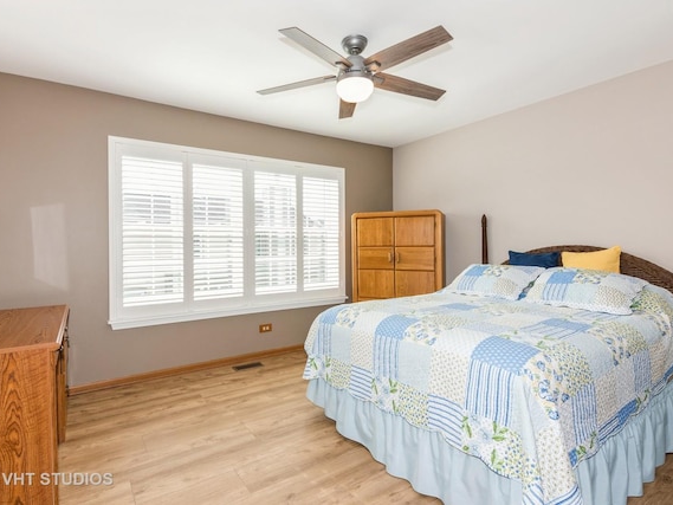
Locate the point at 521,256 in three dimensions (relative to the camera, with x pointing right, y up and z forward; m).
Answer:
(1.71, -0.03, 3.61)

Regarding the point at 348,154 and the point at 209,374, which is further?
the point at 348,154

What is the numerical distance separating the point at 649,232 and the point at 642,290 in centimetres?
63

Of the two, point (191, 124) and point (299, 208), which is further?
point (299, 208)

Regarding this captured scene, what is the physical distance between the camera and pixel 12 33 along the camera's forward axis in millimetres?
2351

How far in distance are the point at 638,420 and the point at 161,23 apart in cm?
351

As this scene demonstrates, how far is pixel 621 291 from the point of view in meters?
2.57

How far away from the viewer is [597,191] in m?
3.37

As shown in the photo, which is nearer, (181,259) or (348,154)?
(181,259)

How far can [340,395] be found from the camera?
2.55 metres

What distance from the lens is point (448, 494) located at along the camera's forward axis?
1815 mm

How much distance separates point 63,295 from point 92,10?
7.22ft

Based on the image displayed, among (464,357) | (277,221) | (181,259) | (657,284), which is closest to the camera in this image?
(464,357)

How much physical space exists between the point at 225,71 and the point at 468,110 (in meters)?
2.43

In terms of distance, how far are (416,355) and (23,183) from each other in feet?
10.7

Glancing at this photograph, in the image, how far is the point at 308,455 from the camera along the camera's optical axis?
2288 millimetres

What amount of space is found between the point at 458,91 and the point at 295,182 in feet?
6.51

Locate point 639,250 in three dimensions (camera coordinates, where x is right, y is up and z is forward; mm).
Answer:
(2411, 19, 3129)

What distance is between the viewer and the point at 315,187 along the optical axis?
4642mm

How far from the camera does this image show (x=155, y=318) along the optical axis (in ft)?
11.5

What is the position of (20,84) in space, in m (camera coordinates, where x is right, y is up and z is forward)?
(-2.51, 1.34, 2.93)

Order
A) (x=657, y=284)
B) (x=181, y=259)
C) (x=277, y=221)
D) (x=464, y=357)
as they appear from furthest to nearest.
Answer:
(x=277, y=221)
(x=181, y=259)
(x=657, y=284)
(x=464, y=357)

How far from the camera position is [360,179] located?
502 cm
